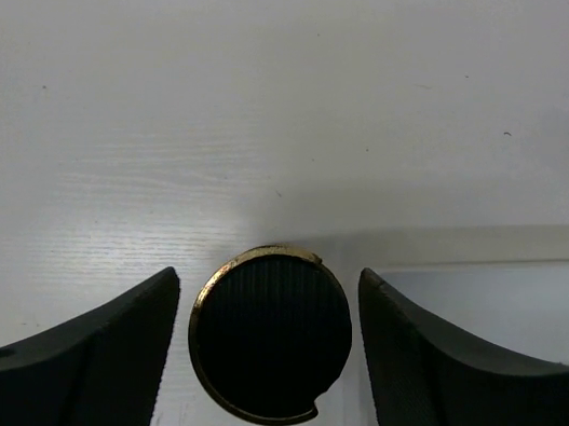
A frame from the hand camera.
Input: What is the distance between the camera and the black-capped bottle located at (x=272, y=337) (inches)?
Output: 3.9 inches, roughly.
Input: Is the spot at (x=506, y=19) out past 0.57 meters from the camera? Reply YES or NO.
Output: NO
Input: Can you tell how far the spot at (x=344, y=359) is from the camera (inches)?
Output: 4.0 inches, roughly.
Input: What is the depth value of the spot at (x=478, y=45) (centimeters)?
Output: Roughly 28.7 centimeters.
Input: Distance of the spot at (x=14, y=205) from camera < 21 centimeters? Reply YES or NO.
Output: NO
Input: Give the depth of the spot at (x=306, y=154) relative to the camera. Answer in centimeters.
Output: Approximately 27.5 centimeters.
